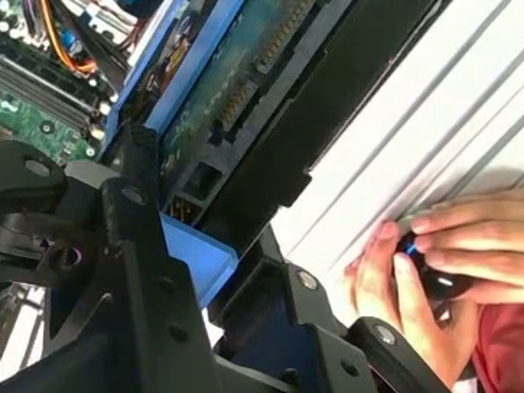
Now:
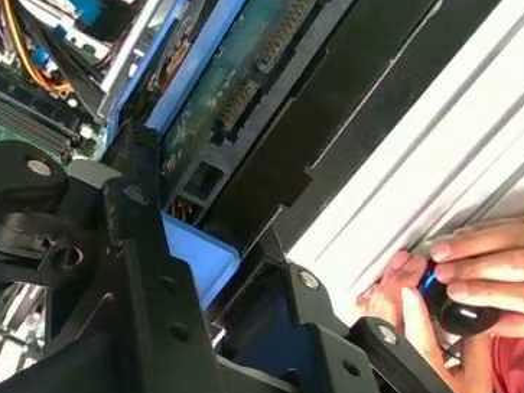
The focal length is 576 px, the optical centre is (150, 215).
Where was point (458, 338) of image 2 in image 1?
[439, 303]
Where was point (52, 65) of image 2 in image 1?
[77, 47]
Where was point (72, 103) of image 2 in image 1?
[93, 83]
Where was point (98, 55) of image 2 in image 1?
[117, 41]
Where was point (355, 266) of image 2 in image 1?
[344, 239]
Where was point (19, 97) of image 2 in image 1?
[45, 77]
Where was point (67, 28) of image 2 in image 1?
[92, 14]
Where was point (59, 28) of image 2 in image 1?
[85, 14]
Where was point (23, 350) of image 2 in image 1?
[39, 313]
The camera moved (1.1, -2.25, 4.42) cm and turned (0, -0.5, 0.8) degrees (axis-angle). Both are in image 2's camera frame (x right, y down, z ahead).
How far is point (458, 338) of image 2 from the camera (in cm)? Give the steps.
Same point in image 1: (439, 303)
Lens distortion: small
Corrected for the turn = (439, 303) rotated by (0, 0.5, -0.8) degrees = (447, 299)
Parallax in y = 299 − 338 = -39 px
Pixels from centre = 299 − 215 = 84 px
Depth = (focal length × move down − pixels from centre × move ahead) / parallax = (576 × (-2.25) − 84 × 4.42) / (-39) = (-1296 − 371.28) / (-39) = -1667.28 / (-39) = 42.8 cm
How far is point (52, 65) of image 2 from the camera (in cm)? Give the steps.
Same point in image 1: (77, 47)
Lens distortion: small
Corrected for the turn = (77, 47) rotated by (0, 0.5, -0.8) degrees = (80, 48)
Parallax in x = 80 − 52 = 28 px
Pixels from centre = 80 − 150 = -70 px
Depth = (focal length × move right − pixels from centre × move ahead) / parallax = (576 × 1.1 − (-70) × 4.42) / 28 = (633.6 − (-309.4)) / 28 = 943 / 28 = 33.7 cm
